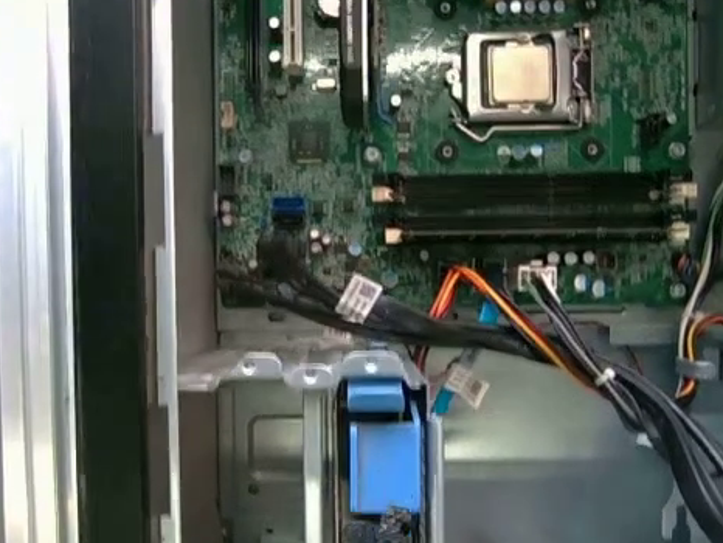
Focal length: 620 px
**Say which is nearer to the lens: pixel (405, 267) or the disk at (383, 456).**
The disk at (383, 456) is closest.

**Give me the depth of pixel (200, 411). (in centimetres)**
The camera is 29 centimeters from pixel (200, 411).

**So is pixel (294, 177) further from the camera than 16 centimeters, would you say? (Y/N)**
Y

**Range to pixel (110, 458) (centimetres)?**
It's about 16 centimeters away.

